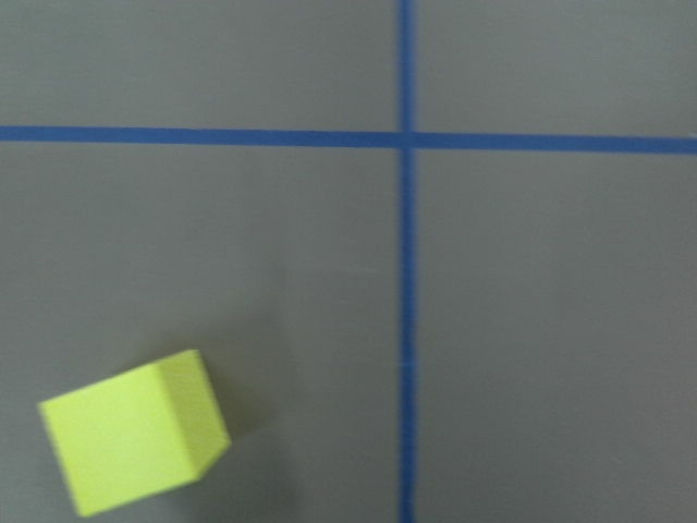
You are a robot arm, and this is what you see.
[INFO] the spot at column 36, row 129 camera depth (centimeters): 33.3
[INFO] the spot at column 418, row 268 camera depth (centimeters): 31.3
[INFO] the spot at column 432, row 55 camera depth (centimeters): 32.0
